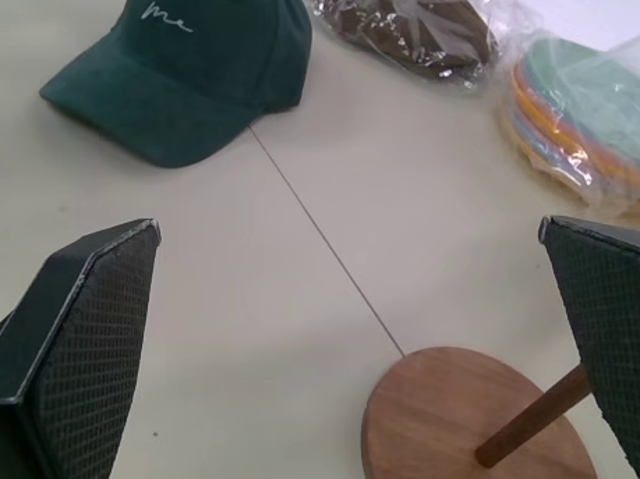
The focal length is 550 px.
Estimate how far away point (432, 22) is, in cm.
60.7
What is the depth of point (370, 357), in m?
0.364
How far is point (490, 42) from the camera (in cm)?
61.0
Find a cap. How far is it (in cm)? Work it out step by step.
Pixel: (188, 46)
Edge pixels: (125, 5), (265, 114)
Span in pixels = sqrt((265 - 125)^2 + (114 - 5)^2) = 177 px
Real span: about 15.1 cm
Depth = focal length * real span / span in pixels = 550 * 15.1 / 177 = 46.9 cm
